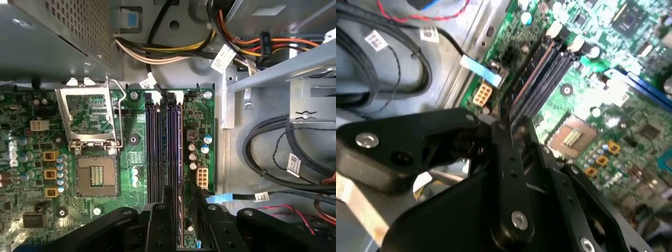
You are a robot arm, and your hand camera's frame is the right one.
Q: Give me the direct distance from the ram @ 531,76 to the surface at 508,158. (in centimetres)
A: Around 8.8 centimetres
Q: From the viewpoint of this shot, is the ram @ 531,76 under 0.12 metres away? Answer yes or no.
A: No
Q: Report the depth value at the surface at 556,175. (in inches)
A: Around 3.7 inches
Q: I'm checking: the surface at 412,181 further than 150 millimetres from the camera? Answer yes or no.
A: No
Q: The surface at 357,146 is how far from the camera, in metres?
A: Around 0.061 metres
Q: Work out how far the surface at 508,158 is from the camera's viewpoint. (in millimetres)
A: Around 89 millimetres
